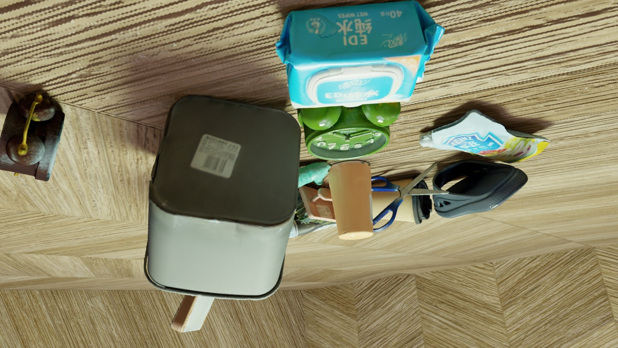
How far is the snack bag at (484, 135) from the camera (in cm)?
65.3
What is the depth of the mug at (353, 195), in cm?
76.0
